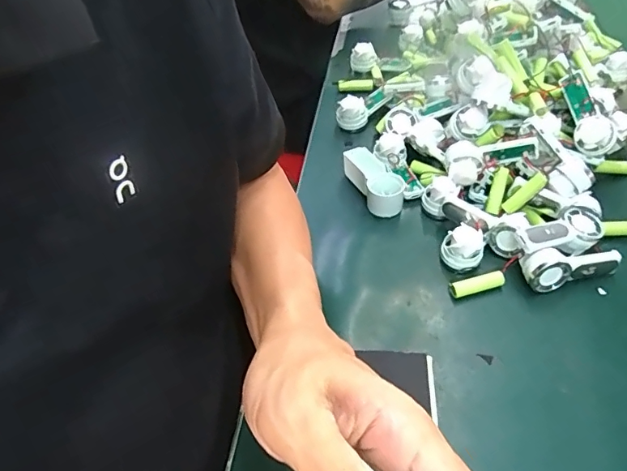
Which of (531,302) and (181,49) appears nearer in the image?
(181,49)

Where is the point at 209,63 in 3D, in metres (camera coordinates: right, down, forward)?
(-0.058, -0.096, 0.274)

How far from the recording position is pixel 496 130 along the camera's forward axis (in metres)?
0.519

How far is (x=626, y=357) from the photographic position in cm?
39.3

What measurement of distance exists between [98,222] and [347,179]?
13.82 inches

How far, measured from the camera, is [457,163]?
19.76 inches

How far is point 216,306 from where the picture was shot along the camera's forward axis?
37.5 centimetres

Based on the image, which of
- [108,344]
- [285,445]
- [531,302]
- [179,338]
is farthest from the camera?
[531,302]

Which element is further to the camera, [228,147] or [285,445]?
[228,147]

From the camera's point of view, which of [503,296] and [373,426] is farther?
[503,296]

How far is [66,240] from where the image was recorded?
251 mm

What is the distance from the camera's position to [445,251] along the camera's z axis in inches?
18.34

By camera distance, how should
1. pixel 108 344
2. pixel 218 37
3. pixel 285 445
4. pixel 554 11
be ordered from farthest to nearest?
pixel 554 11 → pixel 108 344 → pixel 218 37 → pixel 285 445

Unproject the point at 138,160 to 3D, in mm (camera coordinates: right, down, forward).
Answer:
(-94, -40, 264)

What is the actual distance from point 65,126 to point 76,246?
0.063m

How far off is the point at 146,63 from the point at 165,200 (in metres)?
0.077

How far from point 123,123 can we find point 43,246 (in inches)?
2.84

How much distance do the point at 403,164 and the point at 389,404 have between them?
40.6 cm

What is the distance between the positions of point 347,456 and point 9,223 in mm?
179

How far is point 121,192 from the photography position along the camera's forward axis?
26.6cm

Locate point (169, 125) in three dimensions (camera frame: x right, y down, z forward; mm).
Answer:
(-78, -60, 268)

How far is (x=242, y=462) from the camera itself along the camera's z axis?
358mm

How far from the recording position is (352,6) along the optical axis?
84.3 cm
